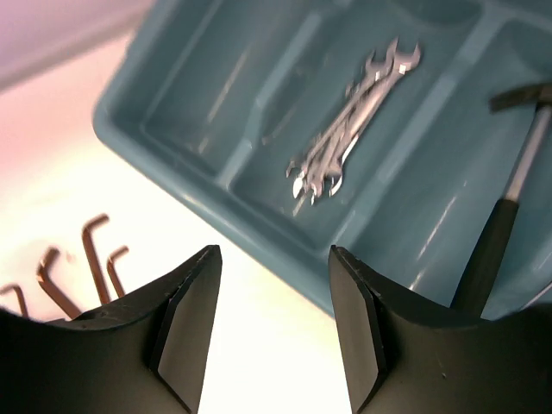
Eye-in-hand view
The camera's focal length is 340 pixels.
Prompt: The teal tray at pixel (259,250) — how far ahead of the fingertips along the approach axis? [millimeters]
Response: 64 mm or so.

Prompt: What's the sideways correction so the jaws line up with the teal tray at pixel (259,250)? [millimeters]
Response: That's 11 mm to the left.

